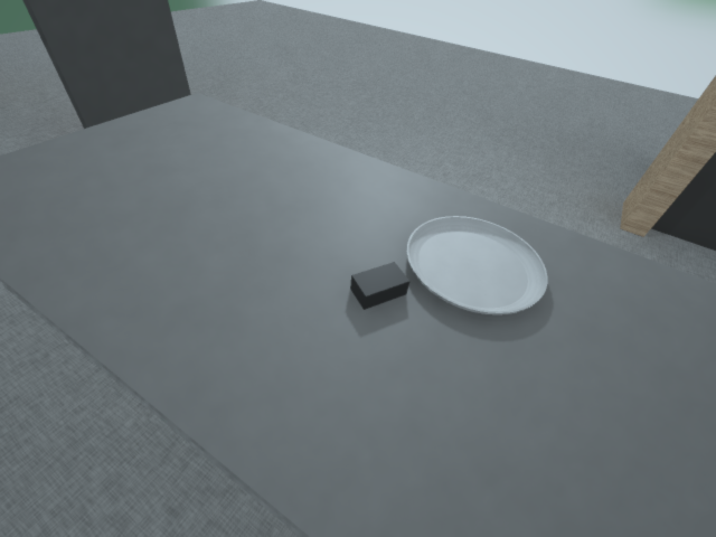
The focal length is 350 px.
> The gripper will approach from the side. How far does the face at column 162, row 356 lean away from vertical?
90°
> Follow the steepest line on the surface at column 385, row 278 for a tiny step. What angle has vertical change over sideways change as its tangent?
0°
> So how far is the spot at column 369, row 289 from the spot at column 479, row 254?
20.5cm
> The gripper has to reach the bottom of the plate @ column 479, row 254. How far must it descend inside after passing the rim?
1.6cm
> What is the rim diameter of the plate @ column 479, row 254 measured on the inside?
19.5cm
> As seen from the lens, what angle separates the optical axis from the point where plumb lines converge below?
45°
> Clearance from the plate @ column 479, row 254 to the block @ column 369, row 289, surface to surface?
2.0cm
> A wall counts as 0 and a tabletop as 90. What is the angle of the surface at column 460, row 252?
90°
